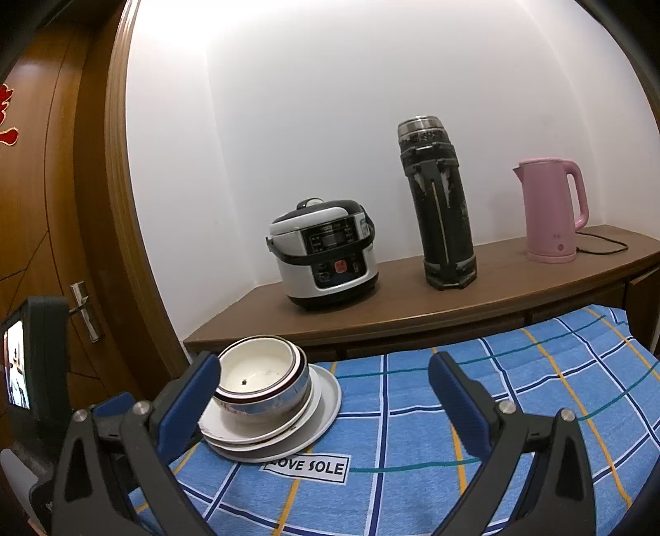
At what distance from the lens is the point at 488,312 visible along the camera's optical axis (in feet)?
1.135

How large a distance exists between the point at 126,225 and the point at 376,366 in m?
0.550

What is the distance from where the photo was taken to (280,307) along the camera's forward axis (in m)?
0.602

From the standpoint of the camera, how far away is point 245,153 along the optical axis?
29.98 inches

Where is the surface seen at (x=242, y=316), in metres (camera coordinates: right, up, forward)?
(-0.199, -0.085, 0.609)

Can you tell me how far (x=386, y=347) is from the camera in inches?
15.93

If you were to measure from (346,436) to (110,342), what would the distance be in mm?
632

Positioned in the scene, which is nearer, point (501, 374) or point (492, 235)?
point (501, 374)

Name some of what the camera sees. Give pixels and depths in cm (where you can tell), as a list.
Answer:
- brown sideboard (515, 285): 36.5 cm
- bowls (264, 384)
- pink electric kettle (550, 210)
- tall black thermos (441, 206): 38.3 cm

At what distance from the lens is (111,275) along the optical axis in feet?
1.373

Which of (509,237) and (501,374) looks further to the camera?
(509,237)

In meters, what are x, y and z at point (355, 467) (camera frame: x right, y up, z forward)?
(0.033, -0.184, 0.201)

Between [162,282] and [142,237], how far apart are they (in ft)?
0.373

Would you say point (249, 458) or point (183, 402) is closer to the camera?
point (183, 402)

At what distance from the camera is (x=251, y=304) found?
0.687 m

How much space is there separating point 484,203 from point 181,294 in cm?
89.0

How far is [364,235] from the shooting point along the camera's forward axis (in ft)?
1.615

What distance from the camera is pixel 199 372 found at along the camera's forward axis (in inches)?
3.49
